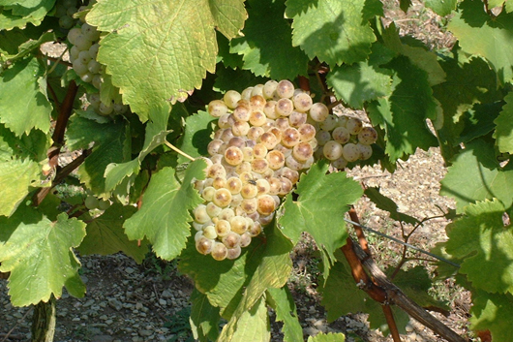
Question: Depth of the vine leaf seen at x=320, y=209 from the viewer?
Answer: about 69.0 cm

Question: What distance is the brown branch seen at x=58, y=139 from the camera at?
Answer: about 82.7 cm

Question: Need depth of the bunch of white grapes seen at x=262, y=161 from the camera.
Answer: about 67.0 cm

